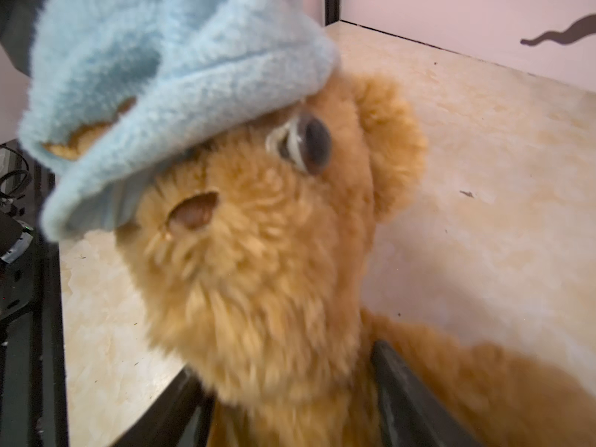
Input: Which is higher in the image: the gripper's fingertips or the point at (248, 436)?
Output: the gripper's fingertips
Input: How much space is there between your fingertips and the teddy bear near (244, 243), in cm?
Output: 6.1 centimeters
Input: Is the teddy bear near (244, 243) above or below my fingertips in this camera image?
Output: above
